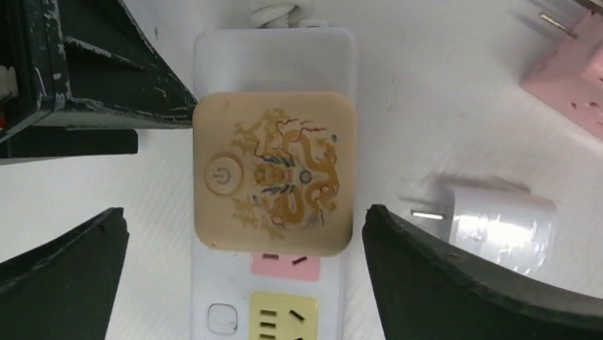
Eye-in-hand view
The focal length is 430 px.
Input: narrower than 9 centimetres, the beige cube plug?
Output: Yes.
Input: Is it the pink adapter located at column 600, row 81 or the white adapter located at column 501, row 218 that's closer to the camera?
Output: The pink adapter.
